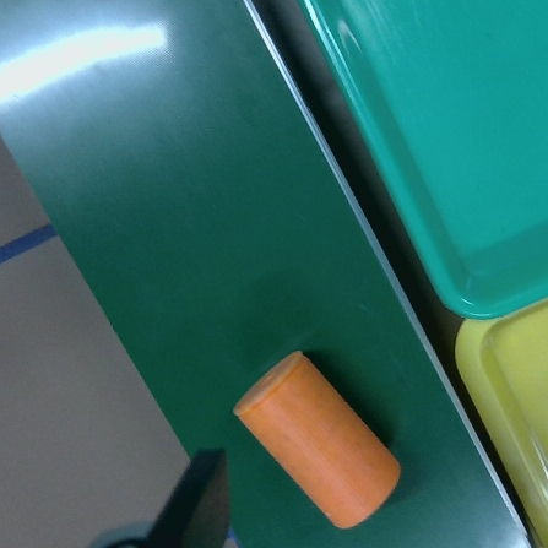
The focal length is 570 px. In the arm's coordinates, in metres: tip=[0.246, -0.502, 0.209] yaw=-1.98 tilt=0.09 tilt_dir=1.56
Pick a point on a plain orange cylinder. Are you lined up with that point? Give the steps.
Plain orange cylinder: pixel (293, 410)
Spot straight below the gripper: (399, 330)
Error right in the image ~ -0.051 m
Error up in the image ~ -0.032 m
Image right, in the arm's axes = (cos(yaw), sin(yaw)) = (cos(-1.98), sin(-1.98)) = (-0.398, -0.917)
Image up, in the arm's axes = (-sin(yaw), cos(yaw)) = (0.917, -0.398)
Move = error right * image right + error up * image up = -0.051 * (-0.398, -0.917) + (-0.032) * (0.917, -0.398) = (-0.009, 0.060) m
Target = tip + move = (0.246, -0.502) + (-0.009, 0.060) = (0.237, -0.442) m
Length of the move = sqrt((-0.009)**2 + 0.060**2) = 0.061 m
Lined up (within 0.02 m)? 0.061 >= 0.02, so no
